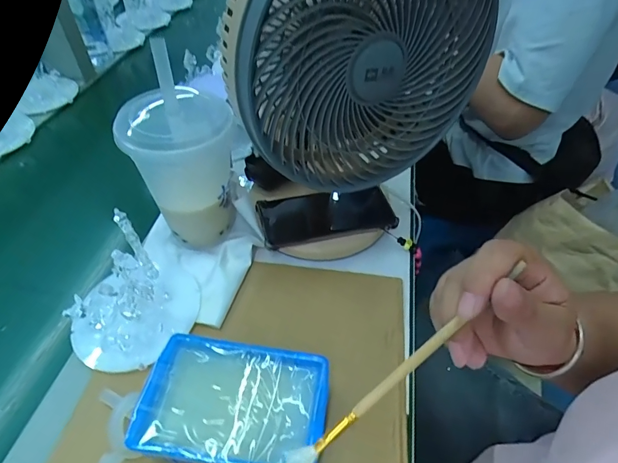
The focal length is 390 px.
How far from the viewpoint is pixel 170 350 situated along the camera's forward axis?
0.341 m

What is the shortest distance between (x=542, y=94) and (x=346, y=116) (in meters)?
0.325

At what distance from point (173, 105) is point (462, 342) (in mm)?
333

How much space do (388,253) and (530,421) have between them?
24.5 centimetres

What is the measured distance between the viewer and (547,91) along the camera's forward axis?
498 mm

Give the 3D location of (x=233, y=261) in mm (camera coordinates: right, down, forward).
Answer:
(-90, 36, 465)

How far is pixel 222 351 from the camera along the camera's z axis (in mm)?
340

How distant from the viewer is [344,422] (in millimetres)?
219

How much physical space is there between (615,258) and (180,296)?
59.8 centimetres

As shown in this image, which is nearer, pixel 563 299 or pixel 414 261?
pixel 563 299

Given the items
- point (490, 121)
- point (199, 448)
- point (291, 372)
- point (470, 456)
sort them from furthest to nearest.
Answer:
point (490, 121)
point (470, 456)
point (291, 372)
point (199, 448)

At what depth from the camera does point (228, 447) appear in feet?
0.958

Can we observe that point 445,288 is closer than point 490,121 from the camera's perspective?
Yes

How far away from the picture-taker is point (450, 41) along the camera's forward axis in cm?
32.8

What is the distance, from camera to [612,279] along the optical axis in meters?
0.577

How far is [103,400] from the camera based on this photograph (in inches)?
14.05

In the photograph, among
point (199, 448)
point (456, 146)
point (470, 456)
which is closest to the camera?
point (199, 448)

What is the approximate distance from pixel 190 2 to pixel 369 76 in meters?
1.052

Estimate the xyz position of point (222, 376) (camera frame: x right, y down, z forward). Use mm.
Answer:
(-72, 121, 327)

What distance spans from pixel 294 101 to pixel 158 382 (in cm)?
25.2

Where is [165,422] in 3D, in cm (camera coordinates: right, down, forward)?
(-11.1, 14.7, 30.2)

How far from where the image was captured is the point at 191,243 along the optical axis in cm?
48.1

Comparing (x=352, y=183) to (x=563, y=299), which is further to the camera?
(x=352, y=183)
